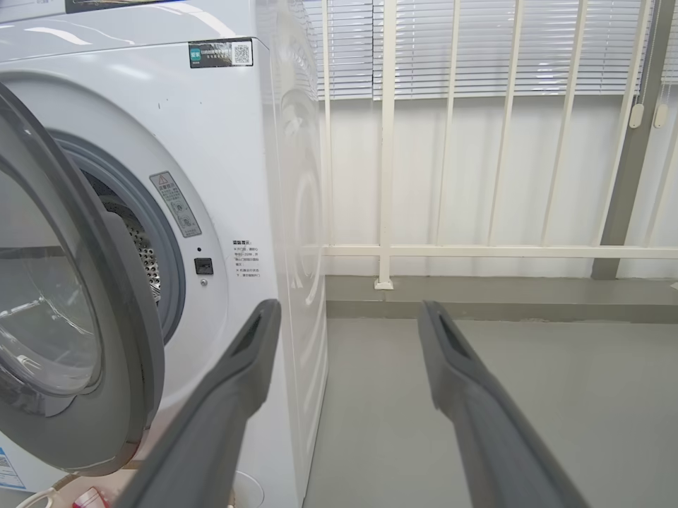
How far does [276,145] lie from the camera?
44.5cm

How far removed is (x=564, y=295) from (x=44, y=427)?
1.601m

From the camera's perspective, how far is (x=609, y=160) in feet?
4.735

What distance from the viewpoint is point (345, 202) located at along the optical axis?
1532 mm

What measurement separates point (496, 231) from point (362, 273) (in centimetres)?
60.6

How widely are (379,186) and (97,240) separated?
130.0 centimetres

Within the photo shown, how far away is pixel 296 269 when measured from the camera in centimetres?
56.3

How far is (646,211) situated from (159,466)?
6.363 feet

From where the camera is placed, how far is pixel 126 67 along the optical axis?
39.0 centimetres

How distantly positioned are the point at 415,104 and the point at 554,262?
0.923 metres

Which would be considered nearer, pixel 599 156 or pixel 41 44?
pixel 41 44

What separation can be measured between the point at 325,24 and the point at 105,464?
1433 mm

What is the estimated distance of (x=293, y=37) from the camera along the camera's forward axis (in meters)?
0.528

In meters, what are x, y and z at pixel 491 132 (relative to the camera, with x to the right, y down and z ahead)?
(0.608, -0.487, 1.426)

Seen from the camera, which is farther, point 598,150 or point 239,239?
point 598,150

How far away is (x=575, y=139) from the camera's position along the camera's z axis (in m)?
1.436

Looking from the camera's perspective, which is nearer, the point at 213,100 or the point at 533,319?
the point at 213,100

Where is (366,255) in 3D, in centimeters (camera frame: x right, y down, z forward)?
(11.4, 0.6, 145.9)

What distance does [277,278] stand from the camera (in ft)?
1.477

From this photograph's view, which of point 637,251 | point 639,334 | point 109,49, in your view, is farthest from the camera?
point 637,251

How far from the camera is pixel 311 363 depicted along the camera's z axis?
0.707m

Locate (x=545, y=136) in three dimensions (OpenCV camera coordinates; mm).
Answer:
(822, -468, 1410)

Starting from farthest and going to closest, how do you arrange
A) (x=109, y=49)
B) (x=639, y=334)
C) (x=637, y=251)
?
1. (x=637, y=251)
2. (x=639, y=334)
3. (x=109, y=49)
